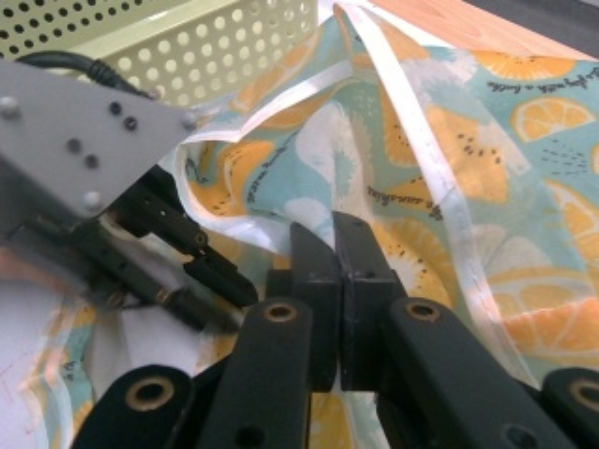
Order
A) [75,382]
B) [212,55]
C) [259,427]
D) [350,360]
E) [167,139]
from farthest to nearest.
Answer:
1. [212,55]
2. [75,382]
3. [167,139]
4. [350,360]
5. [259,427]

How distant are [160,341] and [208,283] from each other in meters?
0.052

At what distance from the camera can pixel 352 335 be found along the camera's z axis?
0.260 ft

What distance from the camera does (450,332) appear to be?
0.218 feet

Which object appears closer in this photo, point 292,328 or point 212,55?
point 292,328

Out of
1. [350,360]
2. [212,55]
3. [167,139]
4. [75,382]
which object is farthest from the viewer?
[212,55]

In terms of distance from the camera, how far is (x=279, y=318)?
2.75 inches

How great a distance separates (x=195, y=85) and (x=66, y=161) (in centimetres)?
20.3

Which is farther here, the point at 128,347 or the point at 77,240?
the point at 128,347

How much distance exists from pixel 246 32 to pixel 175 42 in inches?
2.35

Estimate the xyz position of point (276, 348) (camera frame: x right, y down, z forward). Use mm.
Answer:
(-4, 19, 62)

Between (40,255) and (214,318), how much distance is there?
0.291 feet

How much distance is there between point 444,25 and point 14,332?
17.97 inches

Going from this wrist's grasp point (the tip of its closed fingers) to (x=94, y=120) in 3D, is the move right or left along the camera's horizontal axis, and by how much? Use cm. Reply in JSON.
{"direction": "left", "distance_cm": 8.0}

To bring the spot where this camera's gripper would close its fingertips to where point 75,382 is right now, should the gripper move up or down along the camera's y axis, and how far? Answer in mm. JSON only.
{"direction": "down", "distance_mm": 80}

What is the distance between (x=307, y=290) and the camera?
0.081 metres

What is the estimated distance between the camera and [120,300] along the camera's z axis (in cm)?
19.2

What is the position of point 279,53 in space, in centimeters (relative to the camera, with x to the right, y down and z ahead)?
(-1.7, -14.9, 35.1)

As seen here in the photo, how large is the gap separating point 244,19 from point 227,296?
0.214 meters

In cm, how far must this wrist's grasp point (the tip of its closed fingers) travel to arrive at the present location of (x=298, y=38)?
29.5

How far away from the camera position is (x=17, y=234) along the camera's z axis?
6.40 inches

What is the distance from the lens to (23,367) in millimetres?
228

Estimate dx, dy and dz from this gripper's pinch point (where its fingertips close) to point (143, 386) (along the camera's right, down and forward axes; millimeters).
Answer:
(-28, 16, -56)

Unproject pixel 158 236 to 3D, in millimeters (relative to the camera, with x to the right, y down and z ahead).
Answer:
(-73, 6, 207)

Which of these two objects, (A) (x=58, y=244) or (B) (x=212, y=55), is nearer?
(A) (x=58, y=244)

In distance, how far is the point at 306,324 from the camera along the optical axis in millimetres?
68

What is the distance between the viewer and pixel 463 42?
39.8 cm
